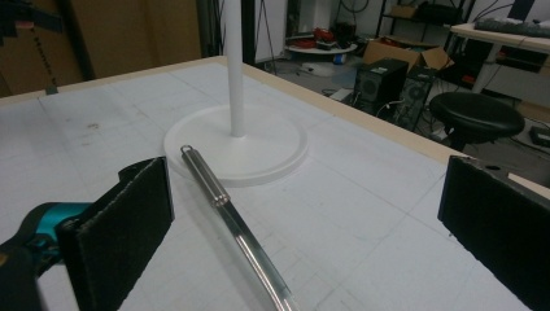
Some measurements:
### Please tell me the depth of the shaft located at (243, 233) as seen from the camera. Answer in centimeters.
I'd say 25.7 cm.

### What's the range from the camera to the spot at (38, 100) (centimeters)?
Looks like 52.1 cm.

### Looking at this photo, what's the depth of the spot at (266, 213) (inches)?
The camera is 12.0 in from the spot at (266, 213).

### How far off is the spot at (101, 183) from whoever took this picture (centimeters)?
About 33.6 cm.

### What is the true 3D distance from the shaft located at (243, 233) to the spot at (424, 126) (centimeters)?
192.3 cm

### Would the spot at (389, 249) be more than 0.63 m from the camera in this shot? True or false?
false

